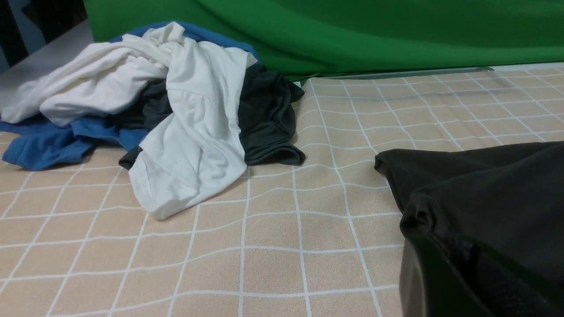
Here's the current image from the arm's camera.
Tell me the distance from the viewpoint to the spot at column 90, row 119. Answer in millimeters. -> 487 mm.
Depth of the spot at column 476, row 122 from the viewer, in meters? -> Depth: 0.48 m.
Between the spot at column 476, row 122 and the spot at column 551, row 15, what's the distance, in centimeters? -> The distance is about 26 cm.
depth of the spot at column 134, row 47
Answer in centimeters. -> Roughly 49 cm.
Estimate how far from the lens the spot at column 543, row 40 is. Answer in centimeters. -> Looks like 61 cm.
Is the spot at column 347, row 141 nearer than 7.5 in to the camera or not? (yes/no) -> no
